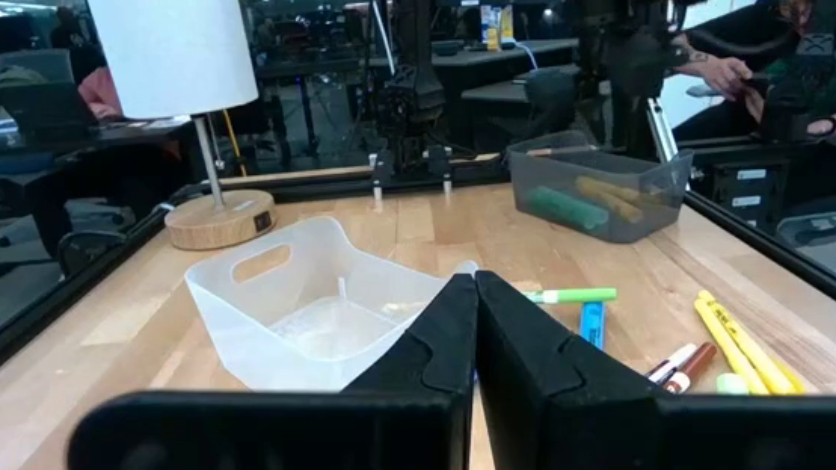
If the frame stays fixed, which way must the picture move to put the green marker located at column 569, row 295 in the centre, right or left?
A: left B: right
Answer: A
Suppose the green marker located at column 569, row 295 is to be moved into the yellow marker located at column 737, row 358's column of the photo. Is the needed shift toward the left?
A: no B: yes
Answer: A
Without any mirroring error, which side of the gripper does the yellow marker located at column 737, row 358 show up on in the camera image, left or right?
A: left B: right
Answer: B
